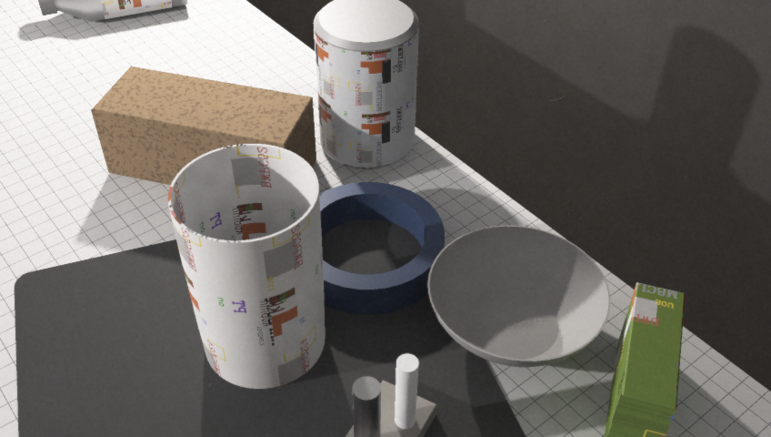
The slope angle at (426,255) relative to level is 0 degrees.
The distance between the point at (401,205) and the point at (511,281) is 9 centimetres.
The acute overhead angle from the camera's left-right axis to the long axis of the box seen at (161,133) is 16 degrees.
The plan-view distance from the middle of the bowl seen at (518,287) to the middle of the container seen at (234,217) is 15 centimetres.
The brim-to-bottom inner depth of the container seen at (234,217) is 12 centimetres.
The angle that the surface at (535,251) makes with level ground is 55 degrees.
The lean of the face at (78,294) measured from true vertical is 90 degrees.
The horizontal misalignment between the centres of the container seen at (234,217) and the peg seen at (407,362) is 11 centimetres.
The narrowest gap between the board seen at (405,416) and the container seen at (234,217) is 4 centimetres.
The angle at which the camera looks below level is 43 degrees.
